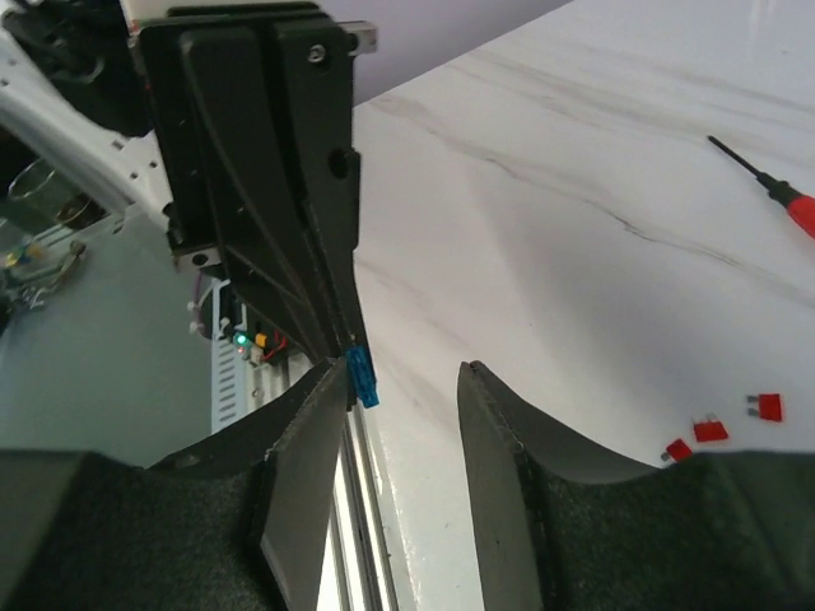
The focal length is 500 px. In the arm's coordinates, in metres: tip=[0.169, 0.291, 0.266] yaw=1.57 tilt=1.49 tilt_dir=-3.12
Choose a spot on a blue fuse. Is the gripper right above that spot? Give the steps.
Blue fuse: at (358, 359)
Spot straight below the gripper: (521, 533)
Gap right in the image ≈ -0.014 m
Gap up in the image ≈ 0.009 m
Image right, in the arm's axes = (cos(yaw), sin(yaw)) = (cos(1.57), sin(1.57)) = (0.001, 1.000)
Image up, in the arm's axes = (-sin(yaw), cos(yaw)) = (-1.000, 0.001)
Move = gap right × image right + gap up × image up = -0.014 × (0.001, 1.000) + 0.009 × (-1.000, 0.001) = (-0.009, -0.014) m
Target = tip + move = (0.169, 0.291) + (-0.009, -0.014) = (0.160, 0.277) m
Length of the move = √((-0.009)² + (-0.014)²) = 0.017 m
Lined up (within 0.02 m)? 0.017 < 0.02, so yes
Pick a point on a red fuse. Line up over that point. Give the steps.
Red fuse: at (771, 406)
Spot straight below the gripper: (521, 533)
Gap right in the image ≈ 0.176 m
Gap up in the image ≈ 0.065 m
Image right, in the arm's axes = (cos(yaw), sin(yaw)) = (cos(1.57), sin(1.57)) = (0.001, 1.000)
Image up, in the arm's axes = (-sin(yaw), cos(yaw)) = (-1.000, 0.001)
Move = gap right × image right + gap up × image up = 0.176 × (0.001, 1.000) + 0.065 × (-1.000, 0.001) = (-0.065, 0.176) m
Target = tip + move = (0.169, 0.291) + (-0.065, 0.176) = (0.104, 0.467) m
Length of the move = √((-0.065)² + 0.176²) = 0.188 m
Lined up before the move (within 0.02 m)? 0.188 ≥ 0.02, so no
